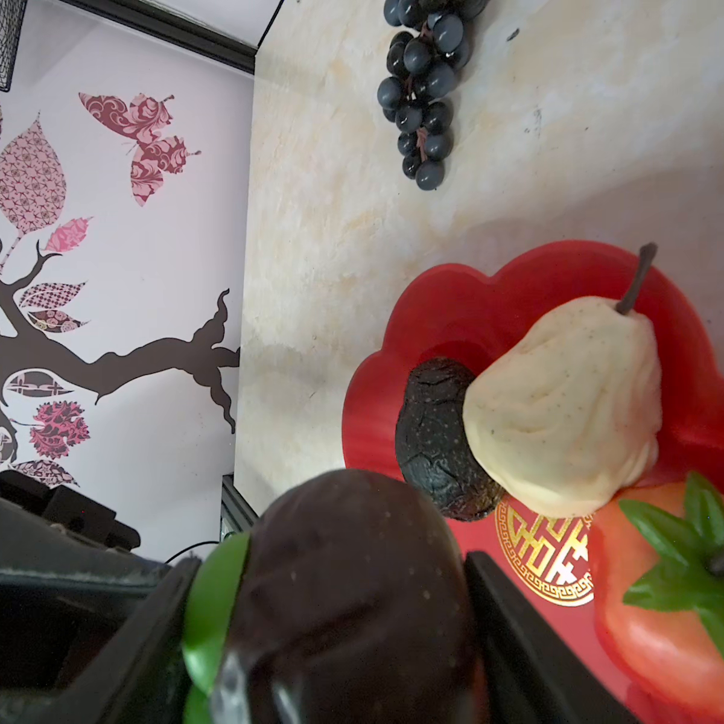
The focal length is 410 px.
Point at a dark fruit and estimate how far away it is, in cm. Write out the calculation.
Position in the image: (336, 550)
Edge pixels: (238, 596), (469, 596)
Apparent span = 469 - 238 = 231 px
Actual span ≈ 4.1 cm
Depth = focal length · actual span / apparent span = 410 · 4.1 / 231 = 7.3 cm
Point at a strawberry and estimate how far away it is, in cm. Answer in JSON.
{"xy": [698, 601], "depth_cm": 10.7}
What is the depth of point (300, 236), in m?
0.50
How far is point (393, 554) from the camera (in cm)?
7.2
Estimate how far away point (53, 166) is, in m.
0.62
